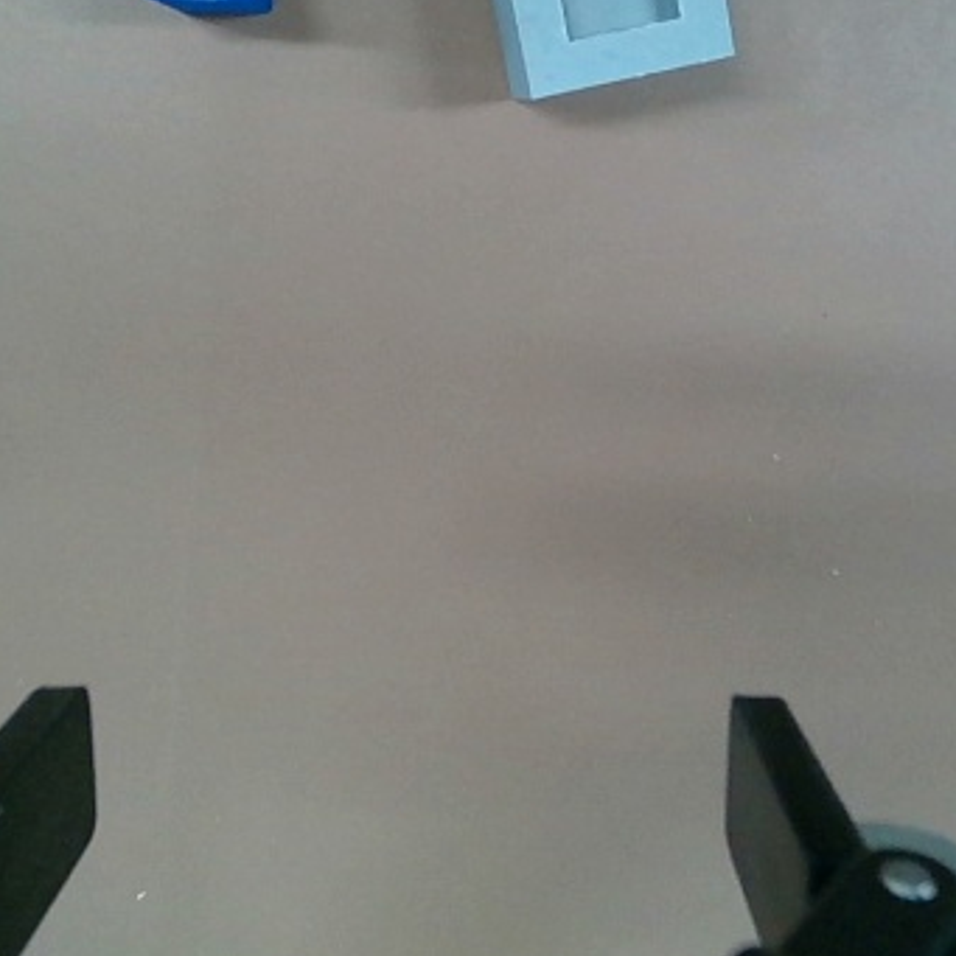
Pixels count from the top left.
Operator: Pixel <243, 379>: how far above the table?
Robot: Its height is 0.000 m.
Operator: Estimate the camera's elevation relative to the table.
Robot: The camera is at 0.545 m.
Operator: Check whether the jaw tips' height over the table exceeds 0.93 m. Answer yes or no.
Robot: no
